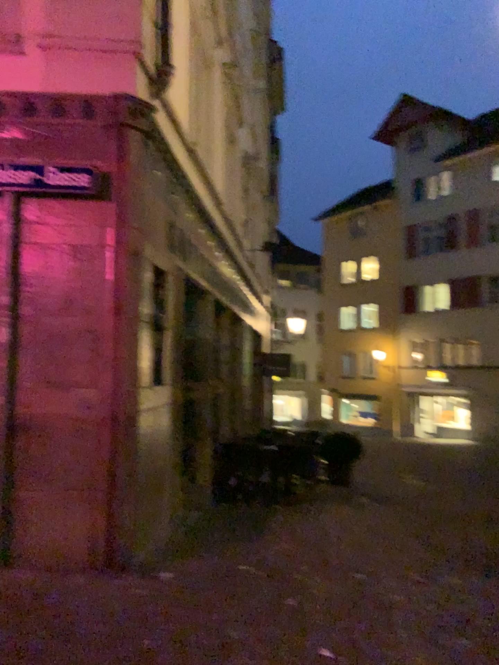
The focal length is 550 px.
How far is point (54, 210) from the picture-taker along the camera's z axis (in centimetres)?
400

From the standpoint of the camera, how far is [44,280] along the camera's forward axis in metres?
4.00

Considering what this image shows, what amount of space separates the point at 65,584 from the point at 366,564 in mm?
2100

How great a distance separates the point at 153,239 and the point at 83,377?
1.16 metres

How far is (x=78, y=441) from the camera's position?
3.95 metres

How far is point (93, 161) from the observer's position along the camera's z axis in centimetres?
408

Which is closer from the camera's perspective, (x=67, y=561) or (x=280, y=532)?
(x=67, y=561)

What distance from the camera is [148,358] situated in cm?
410

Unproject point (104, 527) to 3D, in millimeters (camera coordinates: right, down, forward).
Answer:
(-1025, 1434, 3920)

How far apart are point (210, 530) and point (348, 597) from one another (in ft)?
4.55

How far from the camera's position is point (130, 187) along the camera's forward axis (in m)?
4.17

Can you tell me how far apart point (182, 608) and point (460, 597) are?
1.83 metres

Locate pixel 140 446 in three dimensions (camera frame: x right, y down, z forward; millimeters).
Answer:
(-787, 885, 4023)

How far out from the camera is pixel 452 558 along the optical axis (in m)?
4.14

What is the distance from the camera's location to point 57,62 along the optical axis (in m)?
4.18

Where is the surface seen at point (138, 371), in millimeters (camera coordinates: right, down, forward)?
(-810, 338, 4043)

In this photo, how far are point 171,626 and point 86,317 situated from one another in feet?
7.02

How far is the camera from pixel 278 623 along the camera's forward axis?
119 inches

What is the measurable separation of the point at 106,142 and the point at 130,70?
66 cm
